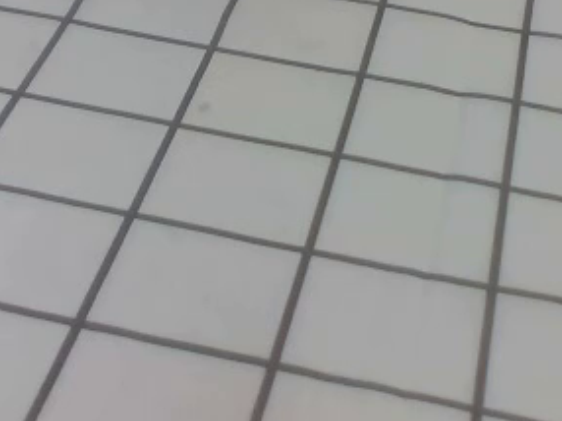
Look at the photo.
Depth of the gridded table at <260, 260> from the viewer? Answer in a sentence.
=> It's 30.6 cm away.
What's the distance from my viewpoint to the spot at pixel <531, 264>? Answer in a sentence.
=> Its depth is about 31.1 cm.
the depth at the spot at pixel <221, 63>? Answer in a sentence.
=> That's 36.6 cm.
Say whether the spot at pixel <466, 201> sits closer to the lens than the spot at pixel <193, 398> does.
=> No.
